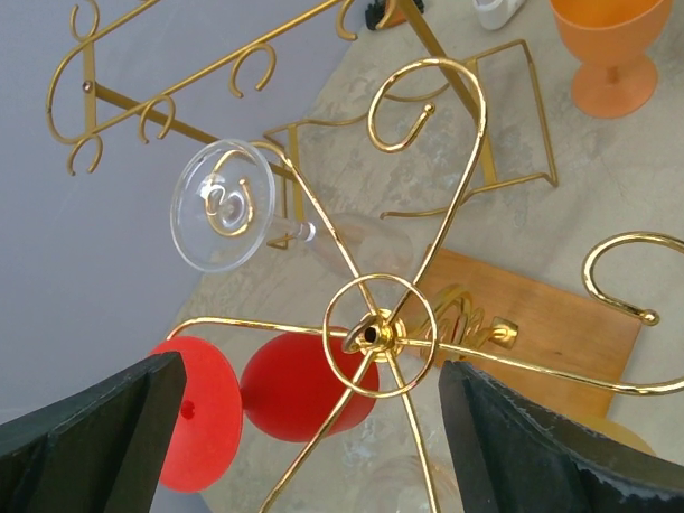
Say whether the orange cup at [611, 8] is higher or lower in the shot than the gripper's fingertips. Higher.
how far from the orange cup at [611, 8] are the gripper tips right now 41.2cm.
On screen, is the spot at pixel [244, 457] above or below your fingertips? Below.
